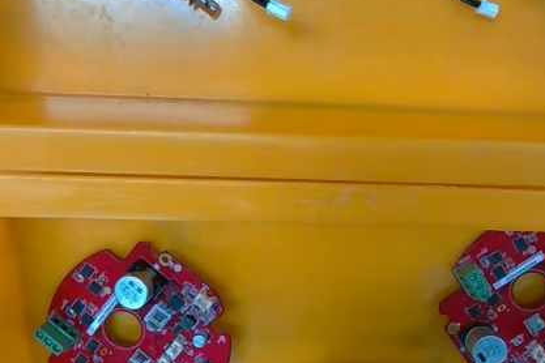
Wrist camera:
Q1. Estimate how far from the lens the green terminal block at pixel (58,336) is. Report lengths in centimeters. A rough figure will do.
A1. Around 24 centimeters

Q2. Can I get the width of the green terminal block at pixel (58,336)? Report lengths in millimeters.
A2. Around 17 millimeters

